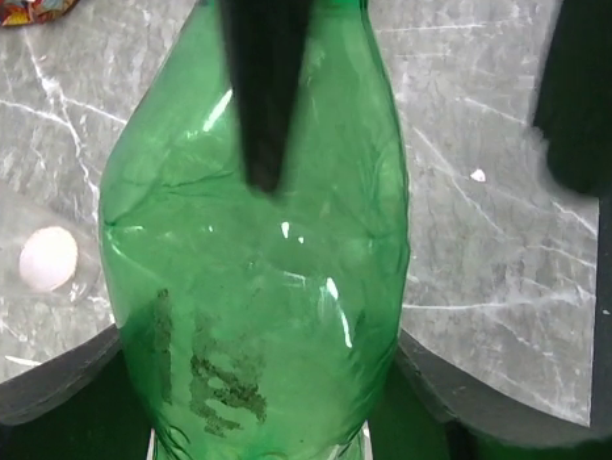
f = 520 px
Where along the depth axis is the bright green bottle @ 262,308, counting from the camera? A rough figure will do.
0.08 m.
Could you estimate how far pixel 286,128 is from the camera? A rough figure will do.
0.07 m.
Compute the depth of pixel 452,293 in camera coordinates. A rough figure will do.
0.32 m.
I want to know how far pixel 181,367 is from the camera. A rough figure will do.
0.08 m.
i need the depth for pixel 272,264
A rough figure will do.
0.08 m.
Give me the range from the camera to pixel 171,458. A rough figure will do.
0.10 m.
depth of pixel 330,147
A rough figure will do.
0.08 m.
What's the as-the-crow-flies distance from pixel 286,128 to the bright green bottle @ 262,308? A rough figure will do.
0.03 m.
